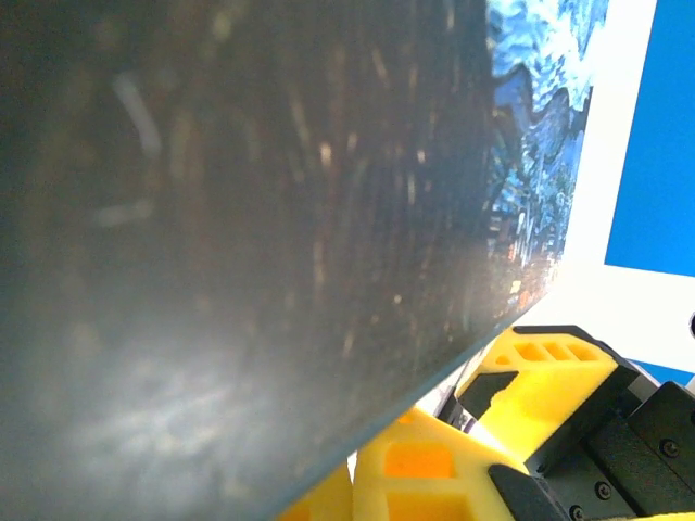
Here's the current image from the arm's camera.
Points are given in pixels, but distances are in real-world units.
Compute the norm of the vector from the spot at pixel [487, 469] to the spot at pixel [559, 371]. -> ~10.9 cm
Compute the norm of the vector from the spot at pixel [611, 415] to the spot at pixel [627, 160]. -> ~44.0 cm
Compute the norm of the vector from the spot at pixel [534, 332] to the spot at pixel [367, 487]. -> ~13.1 cm
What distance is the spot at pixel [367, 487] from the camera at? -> ~5.9 cm
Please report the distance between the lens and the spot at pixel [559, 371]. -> ~15.4 cm
